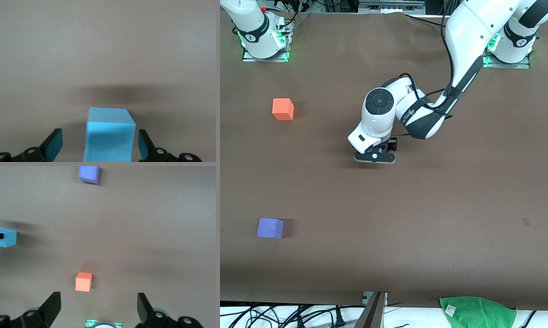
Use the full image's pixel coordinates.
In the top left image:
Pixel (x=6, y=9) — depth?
183 millimeters.
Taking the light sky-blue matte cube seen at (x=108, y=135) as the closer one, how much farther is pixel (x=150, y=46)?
52 millimeters.
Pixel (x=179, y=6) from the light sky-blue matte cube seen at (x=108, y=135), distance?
213 millimeters.
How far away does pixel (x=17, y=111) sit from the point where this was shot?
203 millimeters.
